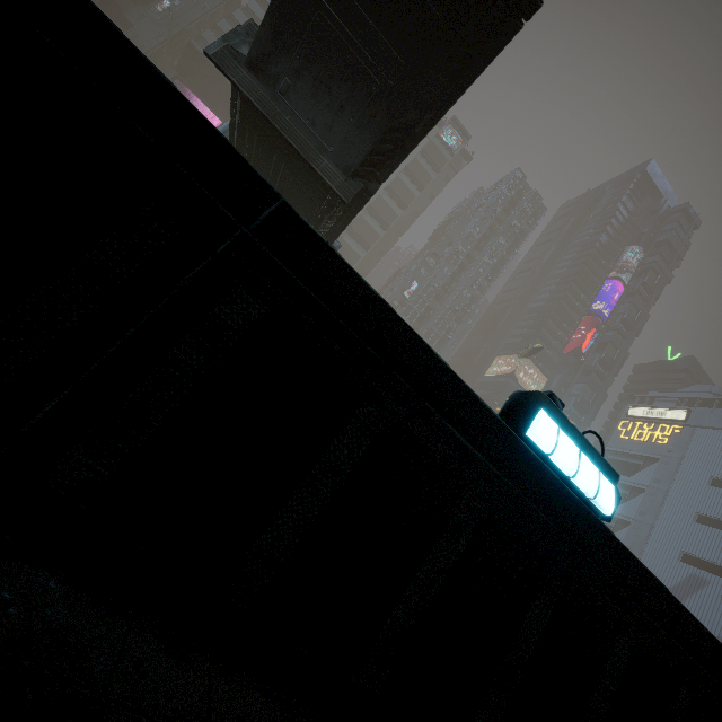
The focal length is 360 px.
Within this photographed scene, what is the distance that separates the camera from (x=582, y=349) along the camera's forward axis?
7988 cm

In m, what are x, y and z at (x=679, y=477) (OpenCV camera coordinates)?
(48.69, 17.84, 55.16)

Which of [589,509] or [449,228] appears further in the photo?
[449,228]

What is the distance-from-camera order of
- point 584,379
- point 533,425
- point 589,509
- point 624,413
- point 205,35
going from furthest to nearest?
point 584,379
point 624,413
point 205,35
point 589,509
point 533,425

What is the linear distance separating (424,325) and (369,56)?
2393 inches

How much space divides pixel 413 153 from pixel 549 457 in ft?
278

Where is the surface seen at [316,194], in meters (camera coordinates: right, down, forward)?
(-1.59, -5.93, 12.87)

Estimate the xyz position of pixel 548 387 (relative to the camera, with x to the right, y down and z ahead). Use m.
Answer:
(40.84, 5.76, 78.50)

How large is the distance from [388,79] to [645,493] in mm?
70958

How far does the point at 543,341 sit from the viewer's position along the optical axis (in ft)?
261

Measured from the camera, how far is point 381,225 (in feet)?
223

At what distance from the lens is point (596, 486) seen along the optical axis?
283 cm

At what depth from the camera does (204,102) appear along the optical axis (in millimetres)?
52062

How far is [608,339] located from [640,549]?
4432 centimetres

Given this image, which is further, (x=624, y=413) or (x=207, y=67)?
(x=624, y=413)

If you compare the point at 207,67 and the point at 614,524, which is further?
the point at 614,524

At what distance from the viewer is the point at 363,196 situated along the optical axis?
1258 centimetres

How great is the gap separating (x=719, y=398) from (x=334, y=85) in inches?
3046

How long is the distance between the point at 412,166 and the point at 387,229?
1484 centimetres

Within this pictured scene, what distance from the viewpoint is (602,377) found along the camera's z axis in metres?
76.8

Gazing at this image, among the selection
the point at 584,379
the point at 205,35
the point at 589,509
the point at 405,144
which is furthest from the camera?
the point at 584,379

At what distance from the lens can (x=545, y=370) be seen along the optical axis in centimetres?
7931

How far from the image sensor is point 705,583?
147 feet
